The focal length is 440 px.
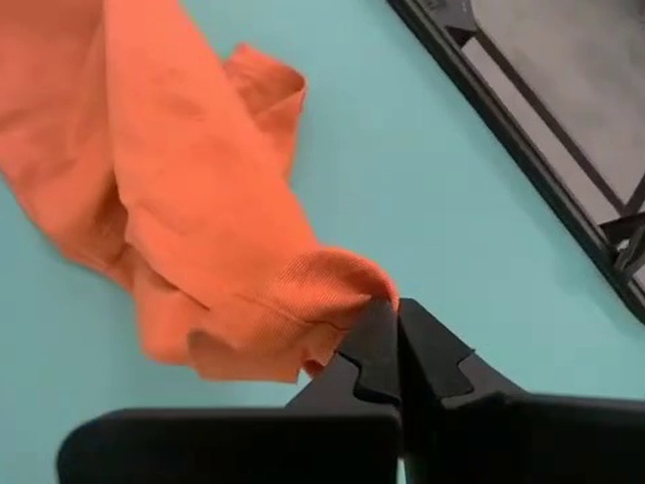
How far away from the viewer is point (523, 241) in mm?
392

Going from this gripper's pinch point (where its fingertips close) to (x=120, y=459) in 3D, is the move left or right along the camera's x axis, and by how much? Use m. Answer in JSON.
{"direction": "left", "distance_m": 0.032}

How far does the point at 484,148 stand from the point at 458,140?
3.0 cm

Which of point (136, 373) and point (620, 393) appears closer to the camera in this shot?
point (136, 373)

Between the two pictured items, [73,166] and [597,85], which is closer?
[73,166]

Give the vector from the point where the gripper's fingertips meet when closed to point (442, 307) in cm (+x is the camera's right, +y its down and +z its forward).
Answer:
(8.1, 3.3, 23.6)

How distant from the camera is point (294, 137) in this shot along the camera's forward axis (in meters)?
0.319

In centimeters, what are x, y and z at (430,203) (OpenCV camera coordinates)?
(9.3, -3.3, 36.7)

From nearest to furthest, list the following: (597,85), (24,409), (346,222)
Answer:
(24,409) < (346,222) < (597,85)

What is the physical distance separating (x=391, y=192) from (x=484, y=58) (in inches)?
62.48

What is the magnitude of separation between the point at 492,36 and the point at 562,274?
1615mm

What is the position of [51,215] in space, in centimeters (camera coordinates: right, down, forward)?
(-15.4, -1.5, 25.3)

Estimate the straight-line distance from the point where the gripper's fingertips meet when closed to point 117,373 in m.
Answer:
0.213

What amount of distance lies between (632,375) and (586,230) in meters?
0.144

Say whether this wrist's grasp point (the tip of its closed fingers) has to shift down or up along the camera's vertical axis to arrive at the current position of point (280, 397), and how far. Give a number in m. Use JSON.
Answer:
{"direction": "down", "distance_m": 0.084}

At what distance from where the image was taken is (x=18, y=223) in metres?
0.262

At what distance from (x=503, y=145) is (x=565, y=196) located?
7.9 centimetres

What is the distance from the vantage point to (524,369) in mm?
355

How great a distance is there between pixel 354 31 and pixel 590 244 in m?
0.302

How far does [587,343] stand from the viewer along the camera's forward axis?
38.7 centimetres

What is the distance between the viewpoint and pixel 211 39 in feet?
1.095

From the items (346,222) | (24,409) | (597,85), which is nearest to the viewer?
(24,409)

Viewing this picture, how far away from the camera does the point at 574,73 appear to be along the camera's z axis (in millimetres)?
1836

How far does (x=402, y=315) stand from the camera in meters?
0.093

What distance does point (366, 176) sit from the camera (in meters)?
0.351

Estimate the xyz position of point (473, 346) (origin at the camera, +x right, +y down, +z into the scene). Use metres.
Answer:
(0.123, 0.085, 0.345)
